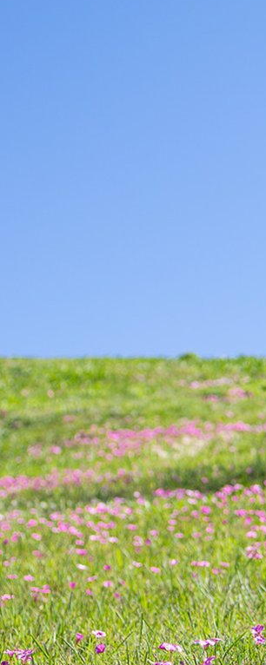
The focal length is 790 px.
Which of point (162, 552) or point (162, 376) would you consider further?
point (162, 376)

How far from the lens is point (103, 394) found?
2263cm

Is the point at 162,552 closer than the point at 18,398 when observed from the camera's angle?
Yes

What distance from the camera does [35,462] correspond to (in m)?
14.4

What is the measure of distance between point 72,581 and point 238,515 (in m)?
2.87

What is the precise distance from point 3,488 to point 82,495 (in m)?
1.68

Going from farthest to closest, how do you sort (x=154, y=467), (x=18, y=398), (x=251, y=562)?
(x=18, y=398), (x=154, y=467), (x=251, y=562)

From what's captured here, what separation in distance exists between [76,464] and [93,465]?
15.6 inches

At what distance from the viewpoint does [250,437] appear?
1469cm

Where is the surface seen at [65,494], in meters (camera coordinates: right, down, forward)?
(-0.96, 2.32, 11.21)

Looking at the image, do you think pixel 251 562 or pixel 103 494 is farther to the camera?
pixel 103 494

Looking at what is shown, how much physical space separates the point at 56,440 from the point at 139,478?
5018mm

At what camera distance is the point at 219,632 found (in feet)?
14.4

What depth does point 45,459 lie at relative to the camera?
14.4 m

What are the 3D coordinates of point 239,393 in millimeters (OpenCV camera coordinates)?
(2825, 1663, 21180)

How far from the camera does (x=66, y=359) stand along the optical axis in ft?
97.7

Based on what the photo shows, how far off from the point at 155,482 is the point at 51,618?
6332 mm

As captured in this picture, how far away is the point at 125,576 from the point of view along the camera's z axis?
6.37 meters

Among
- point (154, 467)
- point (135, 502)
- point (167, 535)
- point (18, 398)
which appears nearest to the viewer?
point (167, 535)

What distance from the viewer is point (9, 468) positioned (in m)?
13.9

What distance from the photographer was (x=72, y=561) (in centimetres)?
720

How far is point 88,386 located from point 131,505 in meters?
14.2

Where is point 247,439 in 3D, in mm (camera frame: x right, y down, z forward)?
(2078, 1979, 14516)
